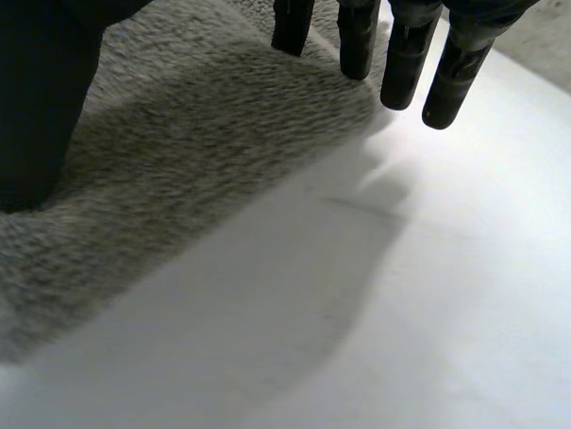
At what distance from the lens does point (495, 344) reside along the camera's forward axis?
0.144 metres

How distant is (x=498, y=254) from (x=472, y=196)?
0.042 m

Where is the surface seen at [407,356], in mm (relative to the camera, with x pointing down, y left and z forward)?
(48, -41, 126)

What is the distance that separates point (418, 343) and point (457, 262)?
54mm

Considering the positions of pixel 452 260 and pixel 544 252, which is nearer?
pixel 452 260

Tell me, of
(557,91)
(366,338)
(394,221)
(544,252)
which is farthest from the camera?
(557,91)

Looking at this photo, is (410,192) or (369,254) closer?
(369,254)

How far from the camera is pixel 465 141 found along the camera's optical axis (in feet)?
0.849

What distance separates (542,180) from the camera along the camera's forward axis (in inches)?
10.40

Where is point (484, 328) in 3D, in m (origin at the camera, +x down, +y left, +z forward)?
(0.045, -0.079, 0.148)

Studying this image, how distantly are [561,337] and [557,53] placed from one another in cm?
49.5

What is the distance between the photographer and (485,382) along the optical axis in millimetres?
131

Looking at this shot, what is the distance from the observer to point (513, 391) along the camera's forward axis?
0.436ft

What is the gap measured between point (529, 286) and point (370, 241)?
0.087m

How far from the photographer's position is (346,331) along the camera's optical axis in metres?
0.125

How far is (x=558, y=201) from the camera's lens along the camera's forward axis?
0.816ft

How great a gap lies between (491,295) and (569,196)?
0.158 meters

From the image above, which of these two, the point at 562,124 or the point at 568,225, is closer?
the point at 568,225

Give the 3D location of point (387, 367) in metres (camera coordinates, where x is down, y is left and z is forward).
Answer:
(0.050, -0.033, 0.121)

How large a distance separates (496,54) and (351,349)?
0.554 m

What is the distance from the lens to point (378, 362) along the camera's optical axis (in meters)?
0.121

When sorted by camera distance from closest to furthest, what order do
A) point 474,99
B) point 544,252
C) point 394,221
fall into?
point 394,221, point 544,252, point 474,99

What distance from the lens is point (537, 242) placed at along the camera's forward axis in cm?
20.5
